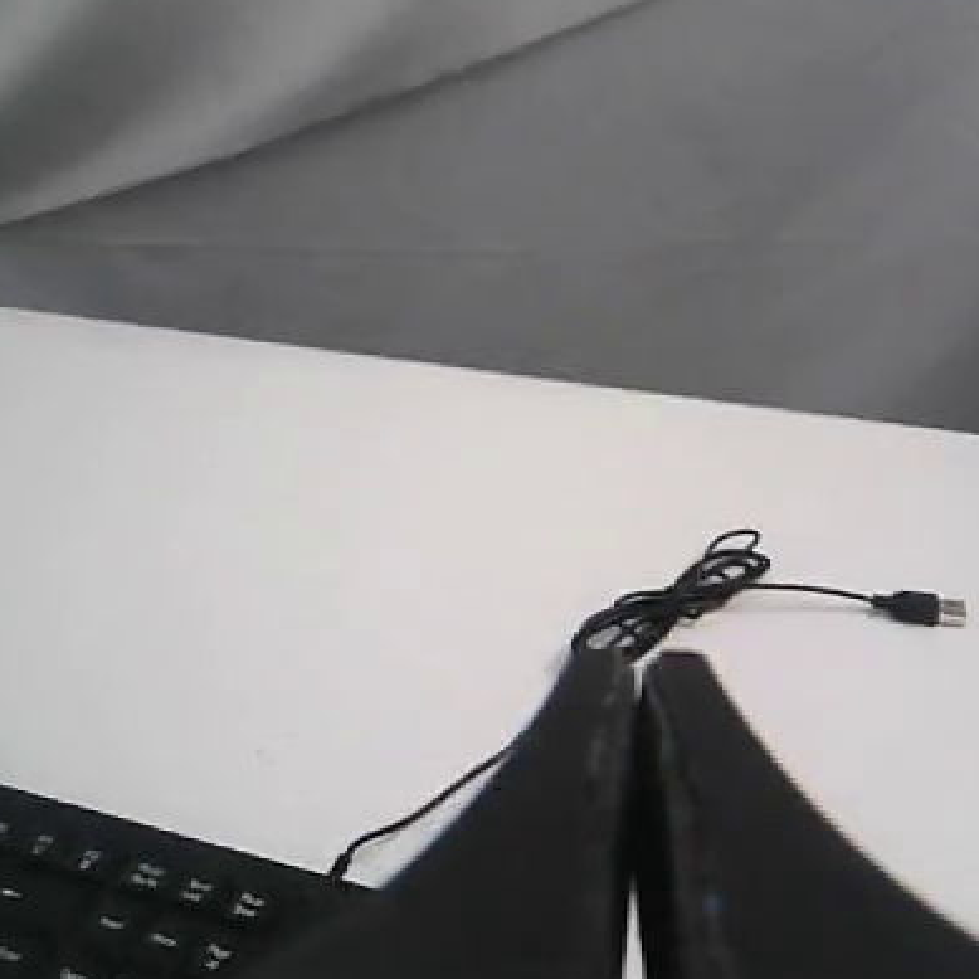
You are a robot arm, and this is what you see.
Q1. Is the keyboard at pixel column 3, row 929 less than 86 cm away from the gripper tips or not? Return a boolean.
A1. True

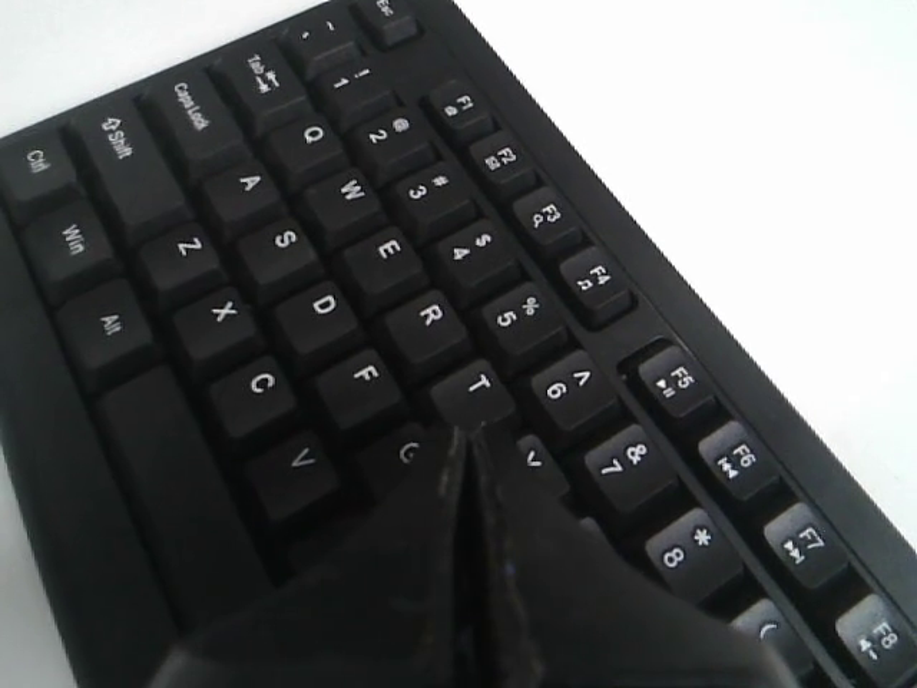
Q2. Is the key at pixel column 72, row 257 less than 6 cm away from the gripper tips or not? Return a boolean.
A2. False

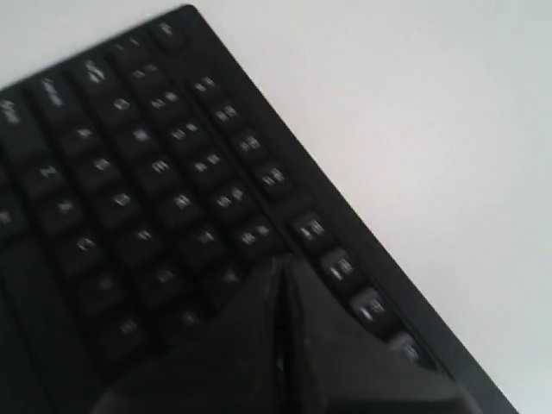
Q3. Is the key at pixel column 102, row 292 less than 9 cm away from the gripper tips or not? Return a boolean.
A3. True

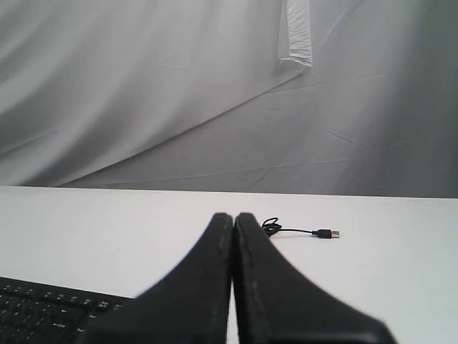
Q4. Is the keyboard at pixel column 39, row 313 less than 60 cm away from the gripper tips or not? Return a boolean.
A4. True

